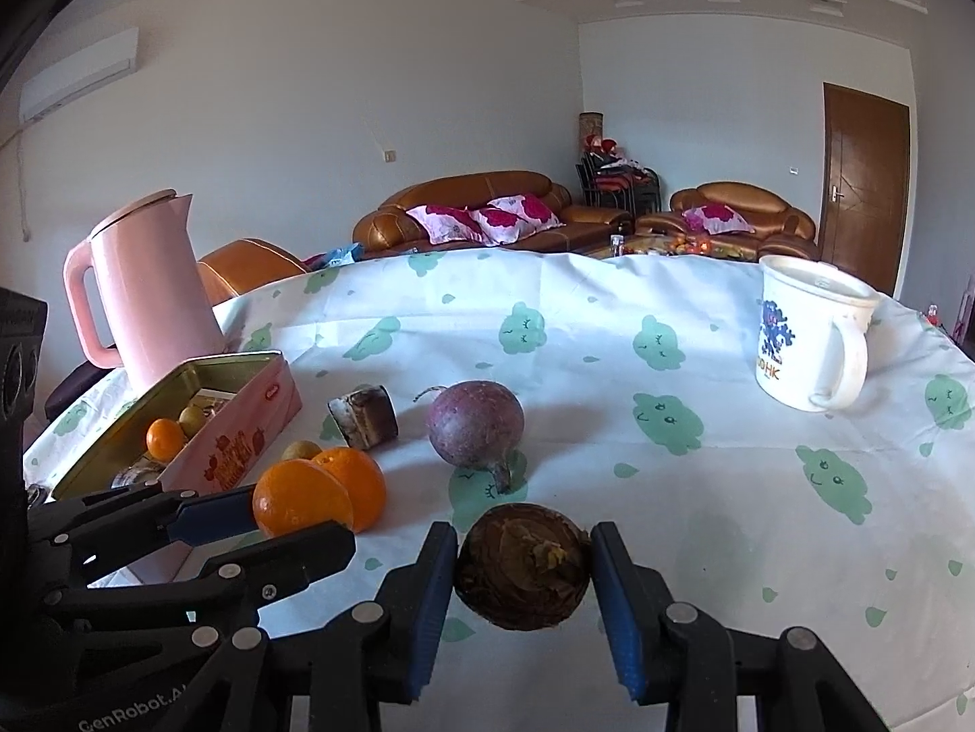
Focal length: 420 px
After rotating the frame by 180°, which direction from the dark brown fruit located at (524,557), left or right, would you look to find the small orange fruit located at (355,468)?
right

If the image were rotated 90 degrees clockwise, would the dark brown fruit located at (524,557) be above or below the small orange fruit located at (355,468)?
below

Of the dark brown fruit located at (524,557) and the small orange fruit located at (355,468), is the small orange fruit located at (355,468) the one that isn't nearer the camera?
yes

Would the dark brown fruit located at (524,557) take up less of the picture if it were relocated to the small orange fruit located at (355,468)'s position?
yes

